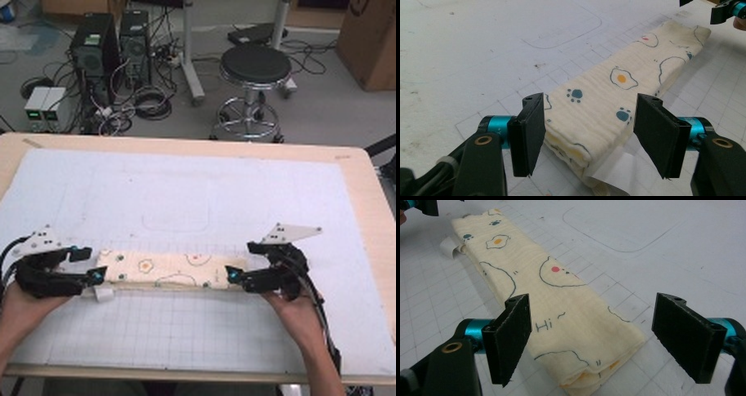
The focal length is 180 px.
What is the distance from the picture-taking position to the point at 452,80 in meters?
0.17

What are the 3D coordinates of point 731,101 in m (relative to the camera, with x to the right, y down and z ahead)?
(0.203, 0.005, 0.223)

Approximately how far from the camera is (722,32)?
1.165 ft

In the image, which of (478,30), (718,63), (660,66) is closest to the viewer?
(660,66)

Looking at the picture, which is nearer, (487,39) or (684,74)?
(487,39)

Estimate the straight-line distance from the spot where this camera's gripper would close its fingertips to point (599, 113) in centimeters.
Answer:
3.5

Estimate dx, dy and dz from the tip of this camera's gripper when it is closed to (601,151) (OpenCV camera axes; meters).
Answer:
(0.010, 0.030, 0.008)

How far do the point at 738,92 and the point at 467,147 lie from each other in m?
0.31

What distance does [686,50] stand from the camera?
242 mm

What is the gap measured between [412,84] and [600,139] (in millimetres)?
176

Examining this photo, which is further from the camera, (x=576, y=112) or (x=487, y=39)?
(x=487, y=39)

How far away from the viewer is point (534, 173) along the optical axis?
12.9cm

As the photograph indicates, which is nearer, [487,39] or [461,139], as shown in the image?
[461,139]

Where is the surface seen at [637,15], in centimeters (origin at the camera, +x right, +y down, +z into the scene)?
(12.6, -15.9, 33.8)

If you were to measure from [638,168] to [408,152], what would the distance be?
173 millimetres

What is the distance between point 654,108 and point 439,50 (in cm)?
22.4

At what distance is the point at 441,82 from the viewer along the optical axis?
0.550ft

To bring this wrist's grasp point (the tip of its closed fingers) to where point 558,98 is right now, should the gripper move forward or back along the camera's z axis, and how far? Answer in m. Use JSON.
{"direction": "forward", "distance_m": 0.039}

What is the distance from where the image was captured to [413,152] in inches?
4.92

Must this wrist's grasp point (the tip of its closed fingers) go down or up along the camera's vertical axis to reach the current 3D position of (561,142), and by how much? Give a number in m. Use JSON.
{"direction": "down", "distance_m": 0.025}

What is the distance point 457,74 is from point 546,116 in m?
0.11

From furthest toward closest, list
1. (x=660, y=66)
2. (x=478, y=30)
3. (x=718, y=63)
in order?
(x=718, y=63) > (x=478, y=30) > (x=660, y=66)

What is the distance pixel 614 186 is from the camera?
0.12 m

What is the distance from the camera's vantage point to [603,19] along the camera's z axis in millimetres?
307

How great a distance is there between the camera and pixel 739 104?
221 millimetres

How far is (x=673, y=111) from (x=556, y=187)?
14.8cm

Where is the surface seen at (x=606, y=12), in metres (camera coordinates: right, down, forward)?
(0.063, -0.158, 0.325)
